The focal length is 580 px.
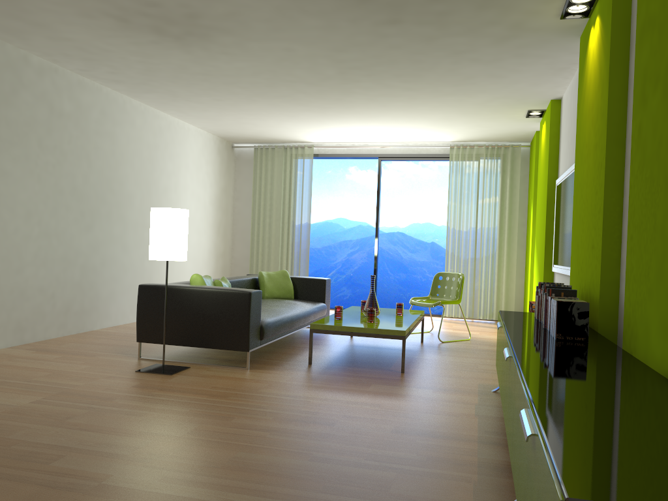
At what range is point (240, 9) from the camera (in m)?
4.05

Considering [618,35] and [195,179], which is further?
[195,179]

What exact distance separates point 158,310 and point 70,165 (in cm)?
207

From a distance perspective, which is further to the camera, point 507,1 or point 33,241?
point 33,241

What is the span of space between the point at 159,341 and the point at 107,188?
7.85 feet

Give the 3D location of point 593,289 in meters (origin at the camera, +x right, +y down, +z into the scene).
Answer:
(1.54, 0.23, 3.42)

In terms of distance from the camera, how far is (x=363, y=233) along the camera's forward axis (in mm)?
15240

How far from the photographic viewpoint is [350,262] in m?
15.2

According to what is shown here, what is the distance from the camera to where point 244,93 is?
6.31 m

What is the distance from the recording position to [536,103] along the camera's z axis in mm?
6234

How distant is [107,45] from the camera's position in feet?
16.2

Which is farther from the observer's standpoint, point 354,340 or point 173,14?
point 354,340

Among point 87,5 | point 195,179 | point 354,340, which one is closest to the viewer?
point 87,5

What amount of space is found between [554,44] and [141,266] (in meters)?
5.14

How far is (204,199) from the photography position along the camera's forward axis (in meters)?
8.60

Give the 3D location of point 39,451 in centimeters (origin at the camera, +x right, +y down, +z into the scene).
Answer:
(-136, 93, 267)

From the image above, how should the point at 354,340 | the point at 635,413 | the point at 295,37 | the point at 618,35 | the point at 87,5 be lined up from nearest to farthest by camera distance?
the point at 635,413 < the point at 618,35 < the point at 87,5 < the point at 295,37 < the point at 354,340

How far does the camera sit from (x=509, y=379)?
2554 millimetres

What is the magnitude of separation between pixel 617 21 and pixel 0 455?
385 centimetres

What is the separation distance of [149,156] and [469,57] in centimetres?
413

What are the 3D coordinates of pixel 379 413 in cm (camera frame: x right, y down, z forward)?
(28, 99, 351)

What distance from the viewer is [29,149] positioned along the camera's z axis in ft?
17.2

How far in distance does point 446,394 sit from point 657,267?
6.88 ft
